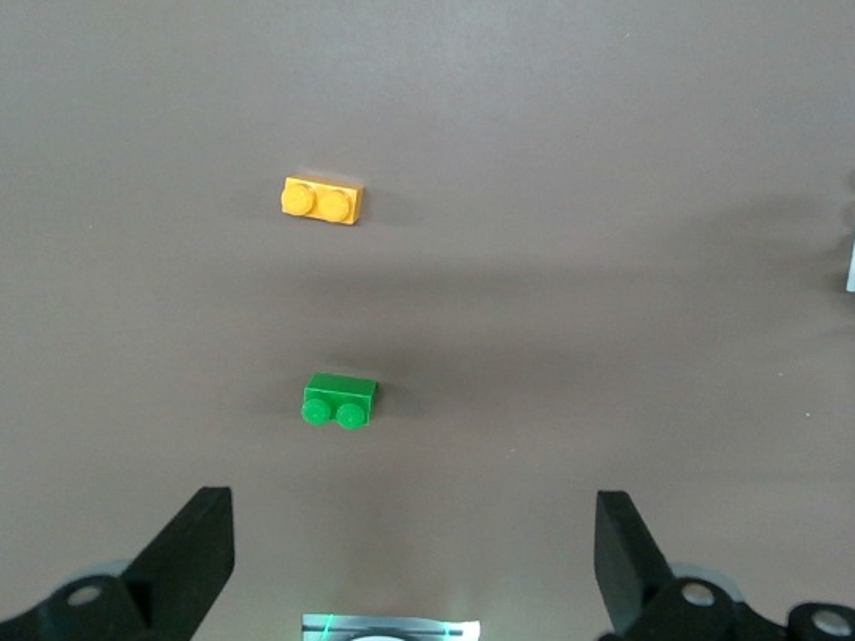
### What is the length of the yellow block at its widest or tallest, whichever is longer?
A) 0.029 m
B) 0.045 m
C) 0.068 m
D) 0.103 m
C)

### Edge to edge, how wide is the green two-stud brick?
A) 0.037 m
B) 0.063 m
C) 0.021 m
B)

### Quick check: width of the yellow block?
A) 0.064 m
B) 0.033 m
B)

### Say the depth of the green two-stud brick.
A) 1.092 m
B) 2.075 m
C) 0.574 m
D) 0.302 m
C)

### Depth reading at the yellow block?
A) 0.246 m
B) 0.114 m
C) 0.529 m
C)

